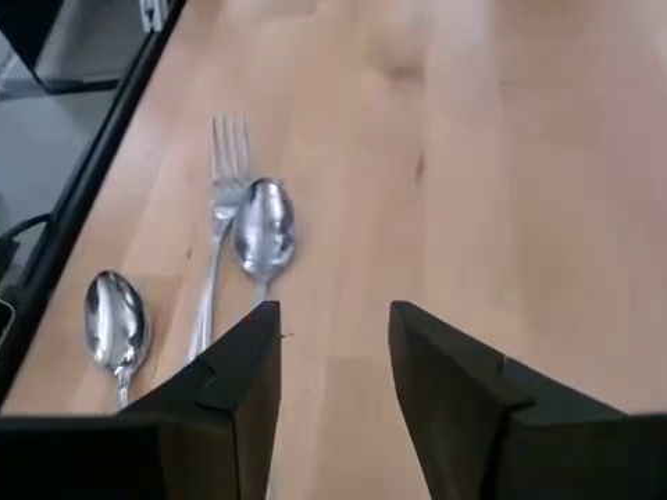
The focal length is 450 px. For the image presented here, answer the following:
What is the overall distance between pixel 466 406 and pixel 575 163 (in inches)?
9.72

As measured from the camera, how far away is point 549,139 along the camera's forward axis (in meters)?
0.286

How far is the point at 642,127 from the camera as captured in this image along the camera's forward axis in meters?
0.280

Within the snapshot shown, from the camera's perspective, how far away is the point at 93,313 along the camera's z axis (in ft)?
0.819

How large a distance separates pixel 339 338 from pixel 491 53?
0.784 feet

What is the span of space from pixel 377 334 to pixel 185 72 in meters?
0.295

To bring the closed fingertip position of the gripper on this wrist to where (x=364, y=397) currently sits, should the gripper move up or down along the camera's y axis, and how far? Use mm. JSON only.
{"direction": "down", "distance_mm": 54}

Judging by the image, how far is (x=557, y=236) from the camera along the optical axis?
25.1 centimetres

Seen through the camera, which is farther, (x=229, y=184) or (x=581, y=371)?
(x=229, y=184)

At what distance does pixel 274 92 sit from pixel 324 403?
0.243m

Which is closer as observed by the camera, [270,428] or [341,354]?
[270,428]

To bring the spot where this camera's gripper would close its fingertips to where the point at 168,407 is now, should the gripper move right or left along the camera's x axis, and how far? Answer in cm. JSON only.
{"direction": "left", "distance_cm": 2.2}

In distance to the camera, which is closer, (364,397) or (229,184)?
(364,397)

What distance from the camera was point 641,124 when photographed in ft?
0.923

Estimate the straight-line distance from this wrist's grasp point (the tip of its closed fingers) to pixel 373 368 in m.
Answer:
0.127

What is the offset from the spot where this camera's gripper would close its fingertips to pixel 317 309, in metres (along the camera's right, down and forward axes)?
(-0.010, 0.015, 0.140)

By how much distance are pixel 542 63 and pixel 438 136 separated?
0.312 feet

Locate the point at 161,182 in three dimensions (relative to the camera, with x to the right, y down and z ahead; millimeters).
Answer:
(-126, -50, 322)

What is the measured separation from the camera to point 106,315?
24.8 centimetres

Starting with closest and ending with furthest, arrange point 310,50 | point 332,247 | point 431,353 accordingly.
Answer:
point 431,353
point 332,247
point 310,50

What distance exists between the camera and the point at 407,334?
92mm

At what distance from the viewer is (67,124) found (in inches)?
62.93

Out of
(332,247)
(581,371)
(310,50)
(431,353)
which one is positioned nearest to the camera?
(431,353)

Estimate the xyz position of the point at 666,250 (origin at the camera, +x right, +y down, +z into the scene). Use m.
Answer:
(0.165, 0.000, 0.238)

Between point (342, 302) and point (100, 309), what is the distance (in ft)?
0.455

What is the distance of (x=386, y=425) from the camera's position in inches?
8.41

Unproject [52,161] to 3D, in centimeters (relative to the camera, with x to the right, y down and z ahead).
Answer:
(-99.5, -31.2, 150.5)
